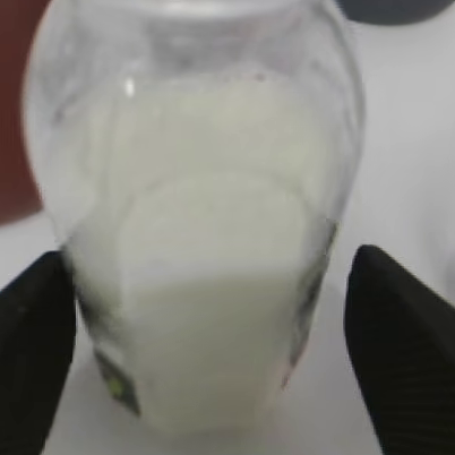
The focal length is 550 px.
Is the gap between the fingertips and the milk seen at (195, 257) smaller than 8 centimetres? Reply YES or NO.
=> YES
